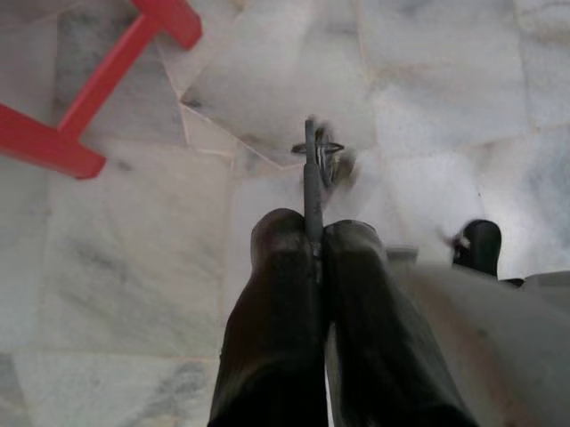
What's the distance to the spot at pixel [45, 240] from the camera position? about 0.644 m
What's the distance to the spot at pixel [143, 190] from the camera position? about 0.634 m
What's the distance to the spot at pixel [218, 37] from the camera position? about 0.621 m
